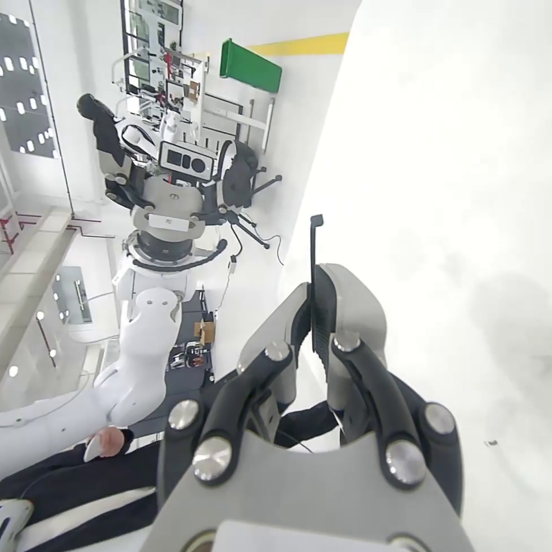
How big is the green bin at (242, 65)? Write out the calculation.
Real size ≈ 48.0 cm
Edges: (221, 56), (281, 75)
Size in the image = √((281 − 221)² + (75 − 56)²) = 63 px
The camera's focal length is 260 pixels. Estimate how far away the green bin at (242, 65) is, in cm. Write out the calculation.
Distance from the camera = focal length × real size ÷ size in the image = 260 × 48.0 ÷ 63 = 198.1 cm
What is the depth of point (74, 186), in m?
5.110
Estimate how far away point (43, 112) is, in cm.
452.1
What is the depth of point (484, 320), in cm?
23.0
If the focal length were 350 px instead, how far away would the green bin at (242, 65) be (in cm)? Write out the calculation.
Distance from the camera = focal length × real size ÷ size in the image = 350 × 48.0 ÷ 63 = 266.7 cm
